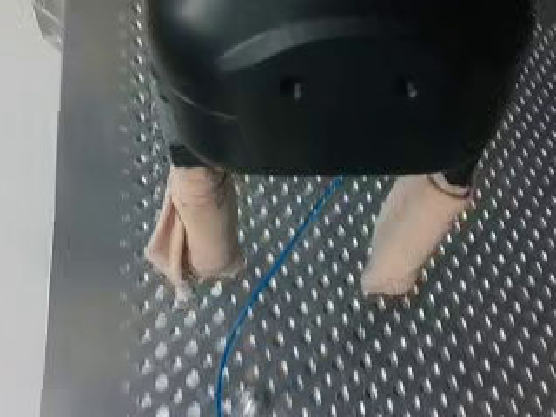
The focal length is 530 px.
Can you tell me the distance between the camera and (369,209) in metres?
0.433

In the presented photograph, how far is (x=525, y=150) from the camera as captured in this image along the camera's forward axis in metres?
0.492

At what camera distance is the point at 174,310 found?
36.7 centimetres

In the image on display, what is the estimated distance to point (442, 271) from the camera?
41.4 centimetres

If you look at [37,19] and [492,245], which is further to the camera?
[37,19]

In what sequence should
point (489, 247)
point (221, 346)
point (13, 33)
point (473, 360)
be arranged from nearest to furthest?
point (221, 346) → point (473, 360) → point (489, 247) → point (13, 33)

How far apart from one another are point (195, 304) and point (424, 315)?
17.0cm

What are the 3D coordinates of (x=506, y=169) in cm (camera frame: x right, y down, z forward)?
(20.5, -3.5, 47.6)

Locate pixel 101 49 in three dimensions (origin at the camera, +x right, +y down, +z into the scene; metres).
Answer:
(-0.155, -0.140, 0.471)

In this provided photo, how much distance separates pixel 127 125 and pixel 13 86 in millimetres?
101

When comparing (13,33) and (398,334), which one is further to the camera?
(13,33)

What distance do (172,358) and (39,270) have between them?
114 mm

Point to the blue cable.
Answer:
(268, 278)

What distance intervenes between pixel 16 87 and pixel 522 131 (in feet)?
1.481

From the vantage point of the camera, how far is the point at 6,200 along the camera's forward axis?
1.283ft

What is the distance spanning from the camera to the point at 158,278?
377 mm

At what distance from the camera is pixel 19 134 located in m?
0.420

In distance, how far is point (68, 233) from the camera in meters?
0.383
